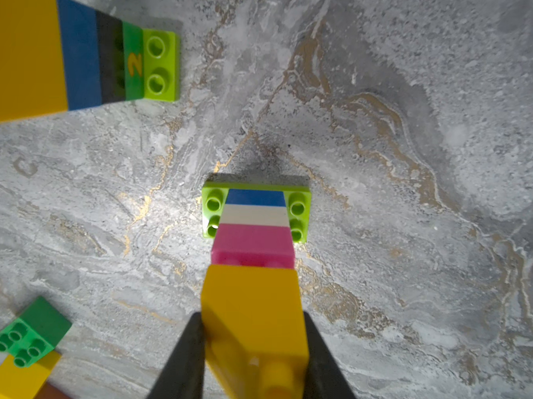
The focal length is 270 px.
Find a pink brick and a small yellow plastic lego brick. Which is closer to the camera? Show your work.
Pink brick: at (247, 245), depth ≈ 10.4 cm
Small yellow plastic lego brick: at (9, 392), depth ≈ 19.0 cm
Comparison: 10.4 < 19.0
Answer: pink brick
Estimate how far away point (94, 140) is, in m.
0.158
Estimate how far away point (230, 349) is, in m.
0.076
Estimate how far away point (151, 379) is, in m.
0.217
